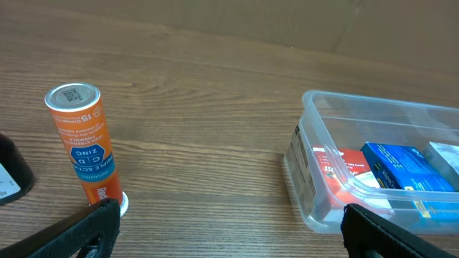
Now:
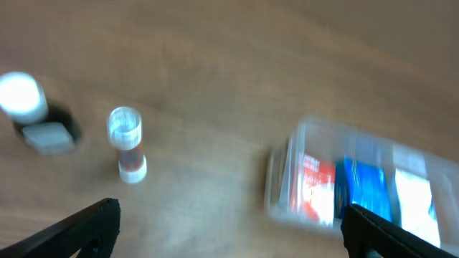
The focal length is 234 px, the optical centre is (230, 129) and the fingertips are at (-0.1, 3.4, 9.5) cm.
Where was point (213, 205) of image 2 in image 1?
[230, 233]
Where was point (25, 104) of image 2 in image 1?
out of view
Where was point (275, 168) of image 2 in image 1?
[294, 171]
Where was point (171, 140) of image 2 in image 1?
[156, 167]
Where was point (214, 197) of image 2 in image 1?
[228, 222]
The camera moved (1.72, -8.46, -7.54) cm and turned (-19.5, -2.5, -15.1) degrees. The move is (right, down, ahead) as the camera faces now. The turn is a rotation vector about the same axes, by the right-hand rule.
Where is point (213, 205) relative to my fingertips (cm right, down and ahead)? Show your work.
Match in image 1: (230, 233)
Lens distortion: small
With the camera's turn undone = (230, 233) rotated by (19.5, 2.5, 15.1) degrees = (225, 146)
Parallax in y = 146 - 205 = -59 px
Pixels from centre = 146 - 129 = 17 px
Depth = (focal length * move down - pixels from centre * move ahead) / parallax = (234 * (-8.46) - 17 * (-7.54)) / (-59) = (-1979.64 - (-128.18)) / (-59) = -1851.46 / (-59) = 31.4 cm
Right of the camera = (x - centre x) * depth / focal length = (213 - 230) * 31.4 / 234 = -2.3 cm
Down from the camera = (y - centre y) * depth / focal length = (205 - 129) * 31.4 / 234 = 10.2 cm
Offset = (right, down, depth) - fingertips = (-2.3, 10.2, 31.4) - (-0.1, 3.4, 9.5) = (-2.2, 6.8, 21.9) cm
Is that point where the fingertips would close? no
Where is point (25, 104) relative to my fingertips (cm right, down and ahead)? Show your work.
Match in image 1: out of view, so can't triangulate
Depth ~ 19.8 cm
Right of the camera ~ -17.7 cm
Down from the camera ~ -2.2 cm
Offset = (right, down, depth) - fingertips = (-17.7, -2.2, 19.8) - (-0.1, 3.4, 9.5) = (-17.6, -5.6, 10.3) cm
Is that point where the fingertips would close? no
